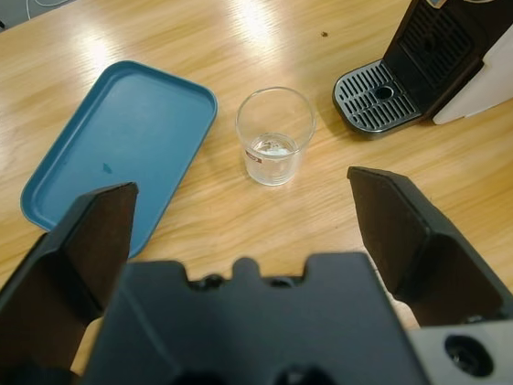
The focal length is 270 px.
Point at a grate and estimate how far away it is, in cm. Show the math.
Pixel: (370, 98)
Edge pixels: (351, 72), (392, 128)
Span in the image = √((392 − 351)² + (128 − 72)²) = 69 px
True span ≈ 8.2 cm
Distance from the camera = focal length × true span ÷ span in the image = 270 × 8.2 ÷ 69 = 32.1 cm
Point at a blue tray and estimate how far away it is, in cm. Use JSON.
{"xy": [139, 127], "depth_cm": 34.6}
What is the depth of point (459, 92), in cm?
25.9
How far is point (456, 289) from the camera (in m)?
0.07
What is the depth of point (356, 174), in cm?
11.0
